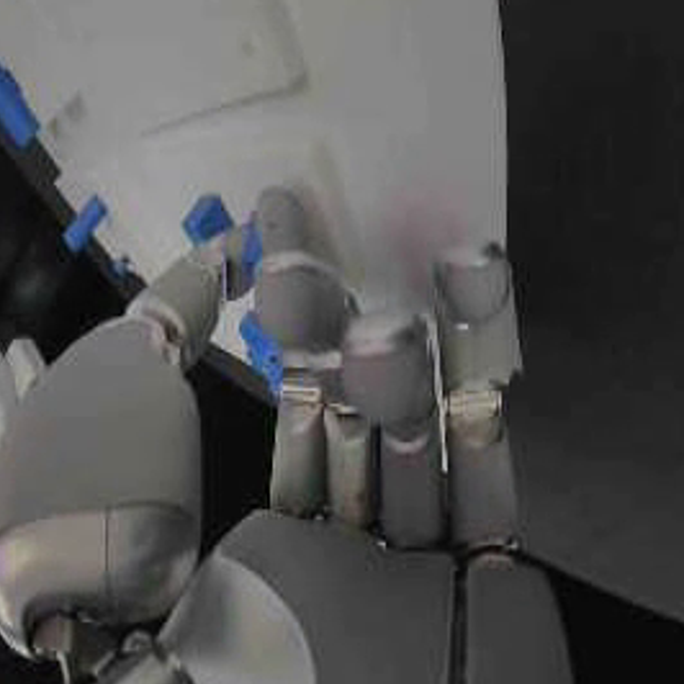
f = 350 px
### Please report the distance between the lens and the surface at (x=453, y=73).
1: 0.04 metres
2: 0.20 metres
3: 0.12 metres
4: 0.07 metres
4

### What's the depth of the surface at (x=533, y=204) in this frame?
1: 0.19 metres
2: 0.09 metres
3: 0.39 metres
2

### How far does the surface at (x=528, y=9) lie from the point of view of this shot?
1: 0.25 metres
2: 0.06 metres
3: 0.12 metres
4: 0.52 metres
2

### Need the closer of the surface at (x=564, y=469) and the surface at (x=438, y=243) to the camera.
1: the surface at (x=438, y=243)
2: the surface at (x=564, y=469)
1

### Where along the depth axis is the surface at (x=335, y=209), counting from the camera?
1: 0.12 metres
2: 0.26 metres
1

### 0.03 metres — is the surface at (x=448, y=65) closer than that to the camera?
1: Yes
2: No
2

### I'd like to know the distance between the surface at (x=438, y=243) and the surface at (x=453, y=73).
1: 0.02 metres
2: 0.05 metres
2

